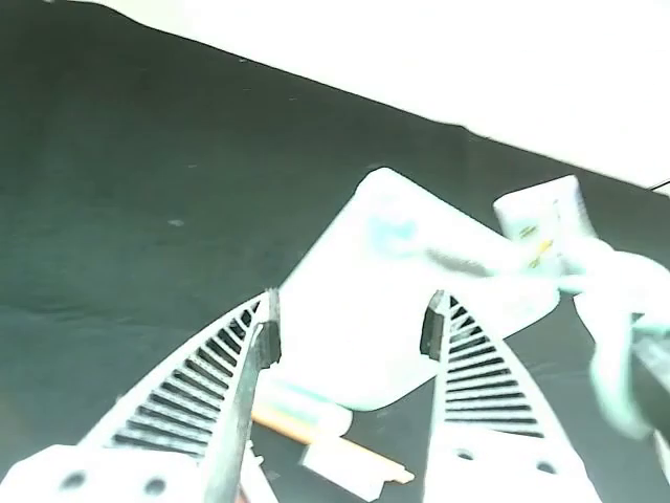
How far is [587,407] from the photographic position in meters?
0.378

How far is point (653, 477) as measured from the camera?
0.343 meters

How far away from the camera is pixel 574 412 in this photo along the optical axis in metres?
0.376

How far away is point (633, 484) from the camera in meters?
0.341

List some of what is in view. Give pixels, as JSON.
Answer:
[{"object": "pouch", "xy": [387, 294]}]

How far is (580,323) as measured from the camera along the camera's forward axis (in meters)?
0.426

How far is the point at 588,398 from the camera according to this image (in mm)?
383

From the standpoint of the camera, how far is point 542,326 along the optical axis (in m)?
0.423

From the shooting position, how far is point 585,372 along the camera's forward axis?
1.301 feet

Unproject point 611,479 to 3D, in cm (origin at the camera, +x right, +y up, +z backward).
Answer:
(20.9, -17.0, -34.4)
